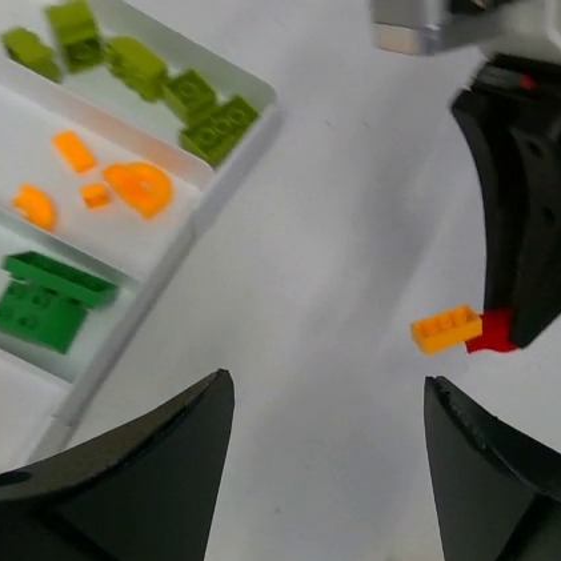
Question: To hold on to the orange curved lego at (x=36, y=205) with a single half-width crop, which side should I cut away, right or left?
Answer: right

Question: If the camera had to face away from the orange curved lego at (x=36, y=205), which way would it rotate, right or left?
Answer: right

